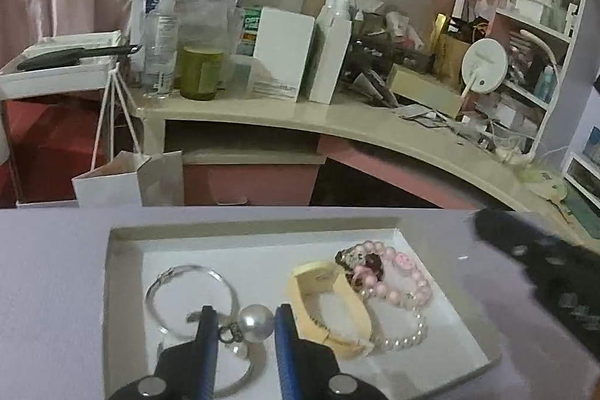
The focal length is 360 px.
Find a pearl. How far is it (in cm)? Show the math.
Pixel: (256, 321)
Endpoints: (256, 304), (256, 343)
Apparent size = 343 - 304 = 39 px
Physical size ≈ 1.4 cm
Distance from the camera = focal length * physical size / apparent size = 360 * 1.4 / 39 = 12.9 cm
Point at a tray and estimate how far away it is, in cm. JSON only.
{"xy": [256, 257], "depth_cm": 32.3}
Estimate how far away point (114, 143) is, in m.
0.597
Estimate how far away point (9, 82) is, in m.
0.443
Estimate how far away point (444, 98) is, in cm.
83.8
